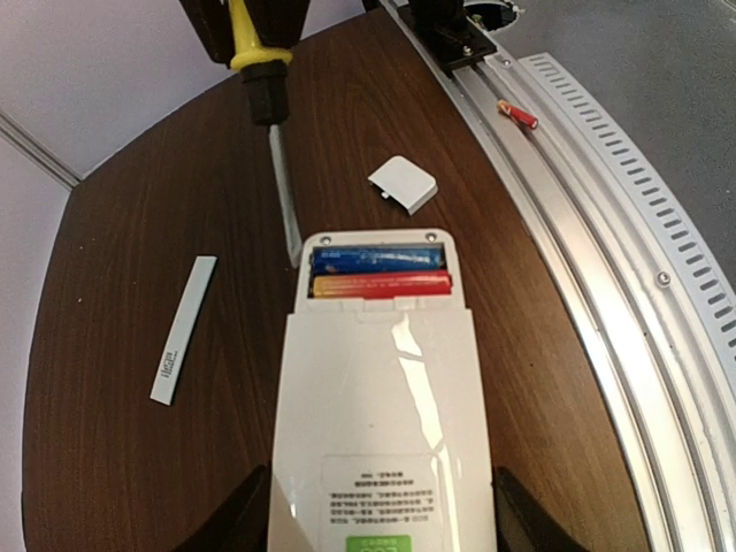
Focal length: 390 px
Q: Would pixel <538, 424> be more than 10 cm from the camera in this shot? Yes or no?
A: Yes.
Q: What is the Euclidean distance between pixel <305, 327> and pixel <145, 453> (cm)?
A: 30.9 cm.
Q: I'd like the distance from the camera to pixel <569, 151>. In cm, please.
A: 28.7 cm.
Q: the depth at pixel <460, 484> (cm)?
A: 8.2 cm.
